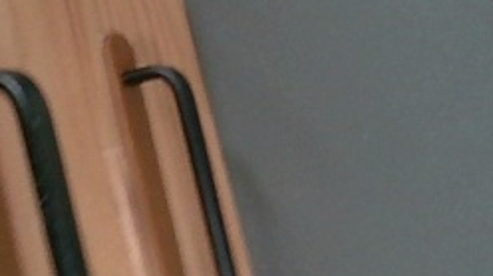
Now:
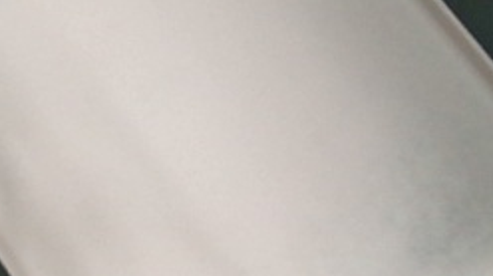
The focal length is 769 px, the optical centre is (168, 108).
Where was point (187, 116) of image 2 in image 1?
out of view
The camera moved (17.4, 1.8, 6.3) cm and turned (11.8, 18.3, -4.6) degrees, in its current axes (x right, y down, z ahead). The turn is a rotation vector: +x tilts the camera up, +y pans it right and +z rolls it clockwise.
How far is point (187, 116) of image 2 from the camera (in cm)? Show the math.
Match in image 1: out of view, so can't triangulate
Estimated depth ≈ 41.4 cm
